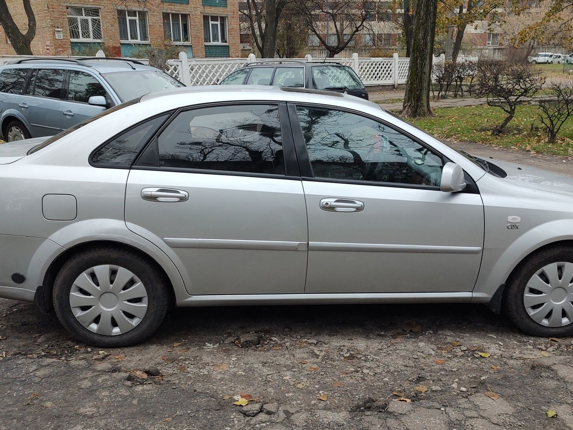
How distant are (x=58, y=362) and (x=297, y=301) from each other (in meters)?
1.53

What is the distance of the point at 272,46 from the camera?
26.6 m

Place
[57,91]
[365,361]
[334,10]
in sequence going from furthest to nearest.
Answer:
[334,10] > [57,91] > [365,361]

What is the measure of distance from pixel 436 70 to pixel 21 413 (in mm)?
26426

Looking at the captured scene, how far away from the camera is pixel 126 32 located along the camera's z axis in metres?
40.4

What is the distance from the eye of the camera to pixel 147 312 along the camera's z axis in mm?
3854

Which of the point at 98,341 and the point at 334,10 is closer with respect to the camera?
the point at 98,341

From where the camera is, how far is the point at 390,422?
302 centimetres

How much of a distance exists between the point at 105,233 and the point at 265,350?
1246mm

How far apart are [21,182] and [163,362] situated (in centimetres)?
140

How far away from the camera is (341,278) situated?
153 inches

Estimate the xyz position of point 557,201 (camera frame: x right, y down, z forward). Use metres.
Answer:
(1.81, -0.09, 3.89)

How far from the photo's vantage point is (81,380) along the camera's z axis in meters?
3.52

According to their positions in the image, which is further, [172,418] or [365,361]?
[365,361]

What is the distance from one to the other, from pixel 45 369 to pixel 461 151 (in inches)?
122

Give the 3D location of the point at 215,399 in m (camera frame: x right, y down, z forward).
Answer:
(-0.39, 1.02, 3.28)

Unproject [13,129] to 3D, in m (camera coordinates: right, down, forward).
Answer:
(-4.67, -1.45, 10.62)

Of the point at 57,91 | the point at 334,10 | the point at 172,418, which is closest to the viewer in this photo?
the point at 172,418

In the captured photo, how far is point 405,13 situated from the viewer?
31.7m

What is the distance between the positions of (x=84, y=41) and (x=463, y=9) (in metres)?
25.6

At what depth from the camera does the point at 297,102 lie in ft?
13.1

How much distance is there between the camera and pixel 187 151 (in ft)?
12.7
